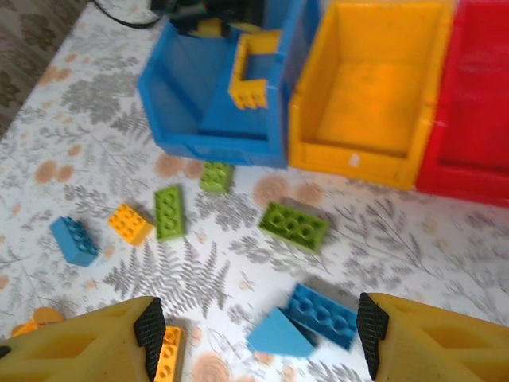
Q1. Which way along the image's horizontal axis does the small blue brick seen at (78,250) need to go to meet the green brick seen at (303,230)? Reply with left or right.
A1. right

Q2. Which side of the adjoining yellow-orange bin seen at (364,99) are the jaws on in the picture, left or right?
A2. left

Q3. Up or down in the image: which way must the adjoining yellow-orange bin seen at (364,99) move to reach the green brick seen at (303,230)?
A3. down

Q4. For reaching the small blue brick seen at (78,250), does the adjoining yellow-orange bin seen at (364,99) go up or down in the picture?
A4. down

